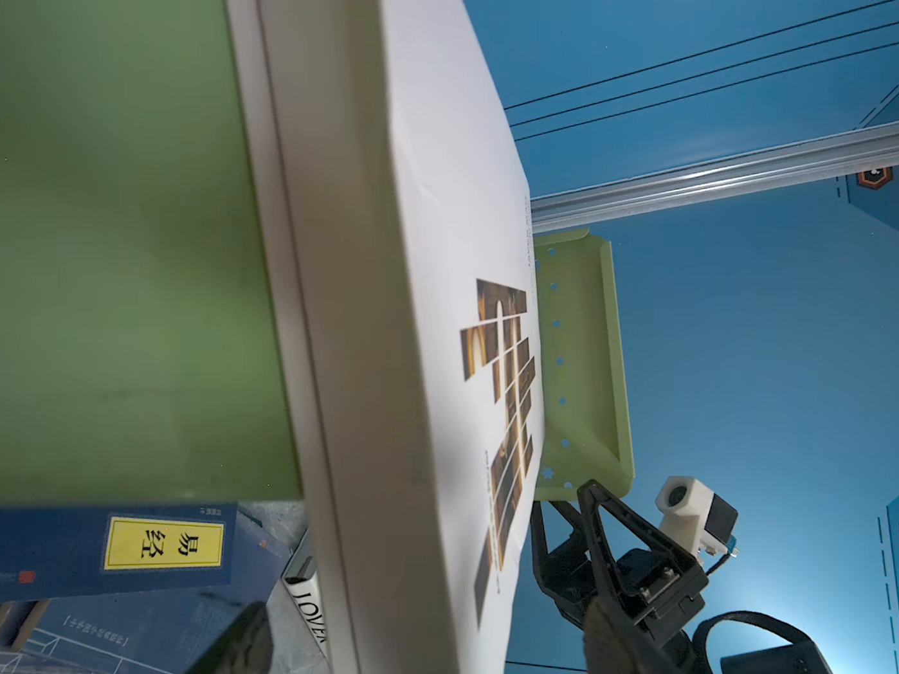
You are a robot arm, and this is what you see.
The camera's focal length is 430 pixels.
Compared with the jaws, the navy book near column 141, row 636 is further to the left in the image.
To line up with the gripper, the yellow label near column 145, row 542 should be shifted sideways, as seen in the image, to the right.
